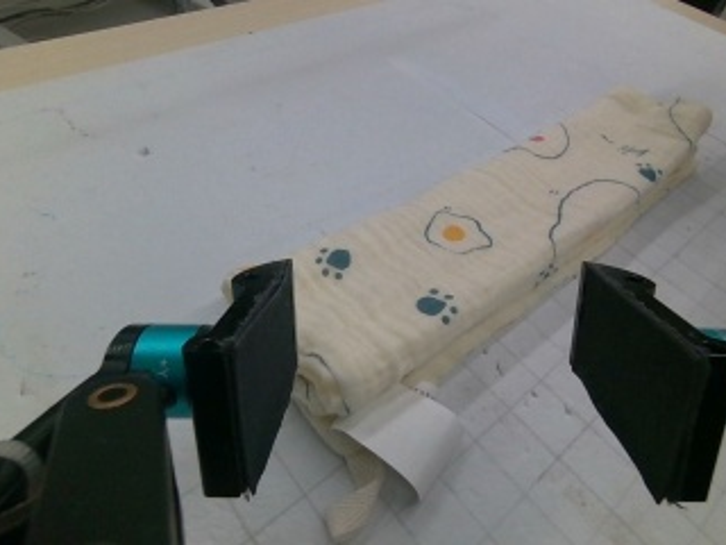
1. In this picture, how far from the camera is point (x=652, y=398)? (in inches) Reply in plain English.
The depth of point (x=652, y=398) is 3.0 inches.
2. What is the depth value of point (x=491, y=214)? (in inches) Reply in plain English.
Point (x=491, y=214) is at a depth of 8.9 inches.
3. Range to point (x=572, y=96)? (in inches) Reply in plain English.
The distance between the camera and point (x=572, y=96) comes out to 13.7 inches.
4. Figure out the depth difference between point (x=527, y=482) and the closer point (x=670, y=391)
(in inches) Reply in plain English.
In this image, point (x=527, y=482) is behind point (x=670, y=391) by roughly 3.8 inches.
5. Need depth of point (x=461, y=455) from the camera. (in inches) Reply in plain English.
Seen from the camera, point (x=461, y=455) lies at a depth of 6.9 inches.
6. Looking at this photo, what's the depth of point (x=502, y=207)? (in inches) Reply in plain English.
Seen from the camera, point (x=502, y=207) lies at a depth of 9.1 inches.
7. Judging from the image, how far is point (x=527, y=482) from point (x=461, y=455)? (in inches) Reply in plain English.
distance from point (x=527, y=482) to point (x=461, y=455) is roughly 1.0 inches
